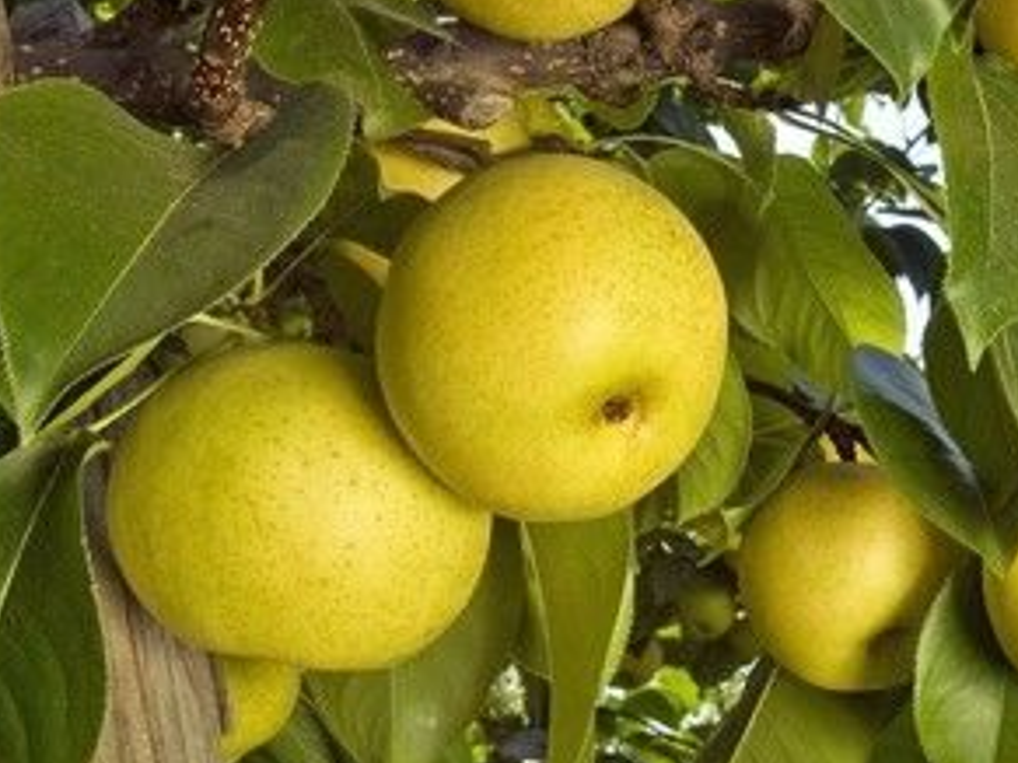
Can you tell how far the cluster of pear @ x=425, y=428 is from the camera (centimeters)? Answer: 87.3 centimeters
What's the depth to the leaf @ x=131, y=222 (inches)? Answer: 31.8 inches
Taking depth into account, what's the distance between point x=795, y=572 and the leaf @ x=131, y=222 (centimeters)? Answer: 25.9 centimeters
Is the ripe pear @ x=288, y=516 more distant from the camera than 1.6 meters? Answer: No
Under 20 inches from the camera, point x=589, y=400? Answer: No
